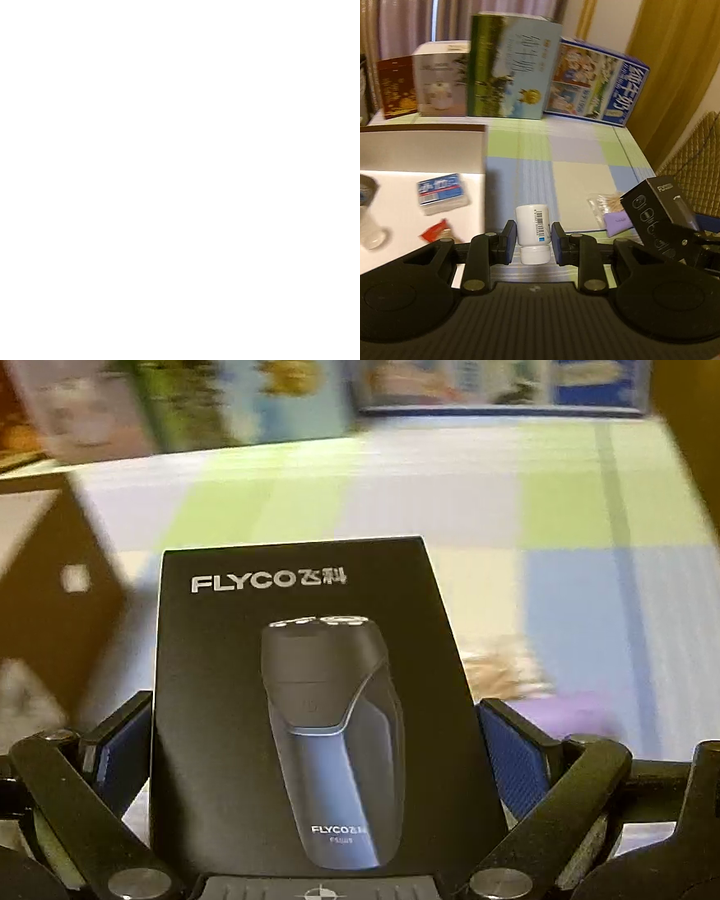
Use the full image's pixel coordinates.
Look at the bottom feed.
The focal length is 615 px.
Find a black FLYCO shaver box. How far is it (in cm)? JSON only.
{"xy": [313, 706], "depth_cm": 12.7}
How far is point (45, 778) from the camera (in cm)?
7.6
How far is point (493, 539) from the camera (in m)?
0.437
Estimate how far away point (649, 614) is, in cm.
35.6
